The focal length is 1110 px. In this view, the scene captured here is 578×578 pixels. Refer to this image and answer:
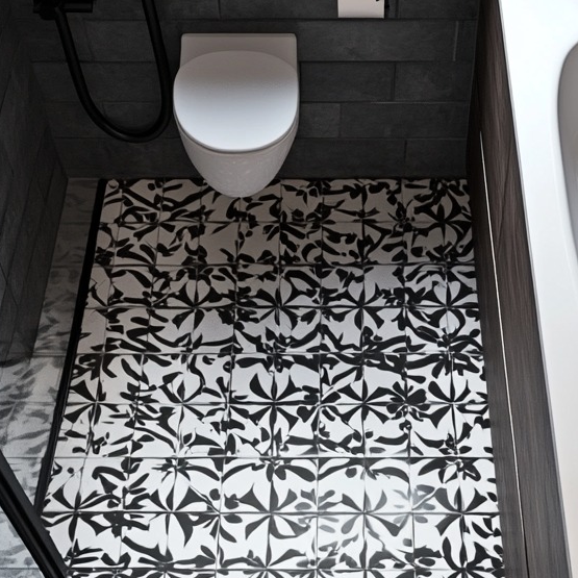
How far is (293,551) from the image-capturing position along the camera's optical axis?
2419mm

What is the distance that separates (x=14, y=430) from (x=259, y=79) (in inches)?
38.3

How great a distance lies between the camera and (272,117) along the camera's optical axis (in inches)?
99.2

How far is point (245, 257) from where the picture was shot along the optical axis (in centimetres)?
286

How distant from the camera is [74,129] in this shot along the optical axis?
9.54ft

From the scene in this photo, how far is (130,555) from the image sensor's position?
7.98 feet

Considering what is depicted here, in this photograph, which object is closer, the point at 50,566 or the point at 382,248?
the point at 50,566

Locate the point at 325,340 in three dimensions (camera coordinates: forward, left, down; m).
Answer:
(2.72, -0.09, 0.12)

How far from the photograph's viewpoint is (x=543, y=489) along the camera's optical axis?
5.89ft

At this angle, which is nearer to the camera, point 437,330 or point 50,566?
point 50,566

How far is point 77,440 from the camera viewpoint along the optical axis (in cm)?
259

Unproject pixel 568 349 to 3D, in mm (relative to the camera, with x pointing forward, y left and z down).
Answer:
(1736, -440, 95)

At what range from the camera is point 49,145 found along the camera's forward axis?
2.91 meters

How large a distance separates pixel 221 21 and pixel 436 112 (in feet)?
2.00

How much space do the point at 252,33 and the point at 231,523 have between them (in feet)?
3.76

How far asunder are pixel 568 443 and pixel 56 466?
4.33 feet

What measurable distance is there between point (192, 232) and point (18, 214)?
49cm

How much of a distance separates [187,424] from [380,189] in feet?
2.80

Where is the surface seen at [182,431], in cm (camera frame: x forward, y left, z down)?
(259, 25, 33)

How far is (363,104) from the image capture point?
2.82m
